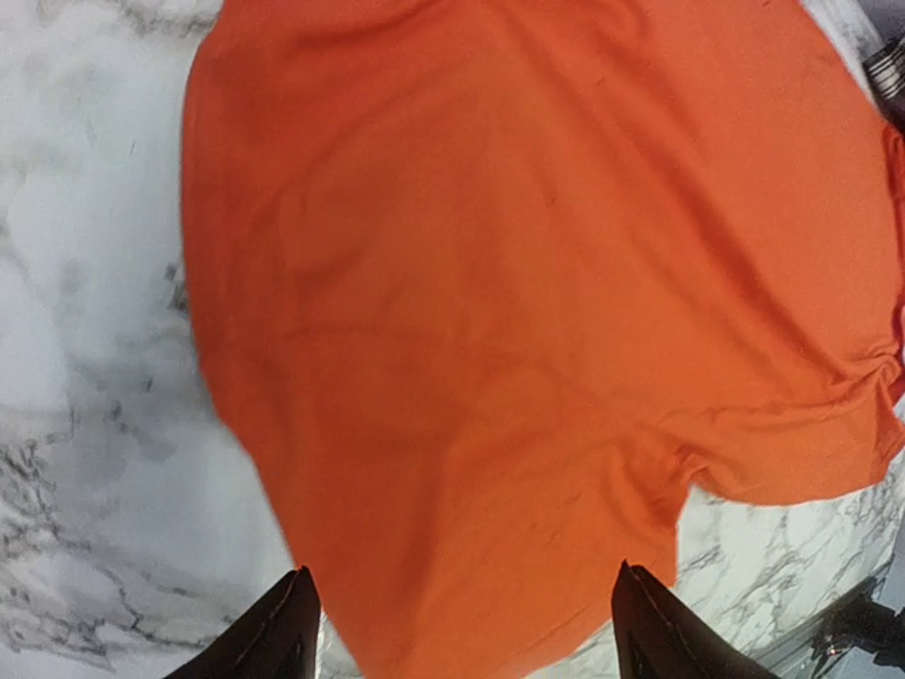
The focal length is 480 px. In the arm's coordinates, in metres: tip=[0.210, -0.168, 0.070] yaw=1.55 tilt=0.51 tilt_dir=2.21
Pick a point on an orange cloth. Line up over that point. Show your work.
Orange cloth: at (542, 265)
Spot straight below the gripper: (386, 489)
Error right in the image ~ 0.060 m
Error up in the image ~ 0.072 m
Image right, in the arm's axes = (cos(yaw), sin(yaw)) = (cos(1.55), sin(1.55)) = (0.021, 1.000)
Image up, in the arm's axes = (-sin(yaw), cos(yaw)) = (-1.000, 0.021)
Move = error right * image right + error up * image up = 0.060 * (0.021, 1.000) + 0.072 * (-1.000, 0.021) = (-0.071, 0.062) m
New position = tip + move = (0.210, -0.168) + (-0.071, 0.062) = (0.139, -0.106) m
Distance to move = sqrt((-0.071)**2 + 0.062**2) = 0.094 m
Lined up before the move (within 0.02 m)? 0.094 >= 0.02, so no
